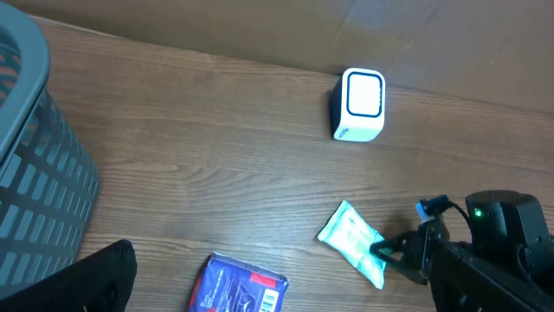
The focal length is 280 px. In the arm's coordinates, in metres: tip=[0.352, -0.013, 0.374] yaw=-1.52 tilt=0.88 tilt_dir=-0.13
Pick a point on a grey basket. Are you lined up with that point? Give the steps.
Grey basket: pixel (48, 172)
Going straight down, the gripper lands at: (224, 272)
Gap right in the picture: about -0.192 m
Gap up in the picture: about 0.089 m
Picture right, in the arm's axes = (cos(yaw), sin(yaw)) = (cos(-1.52), sin(-1.52)) = (0.051, -0.999)
Picture up, in the arm's axes = (-sin(yaw), cos(yaw)) = (0.999, 0.051)
Move = gap right * picture right + gap up * picture up = -0.192 * (0.051, -0.999) + 0.089 * (0.999, 0.051) = (0.079, 0.196) m
Target = tip + move = (0.352, -0.013) + (0.079, 0.196) = (0.431, 0.183) m
Distance to move = sqrt(0.079^2 + 0.196^2) = 0.211 m
Lined up (within 0.02 m)? 0.211 >= 0.02, so no
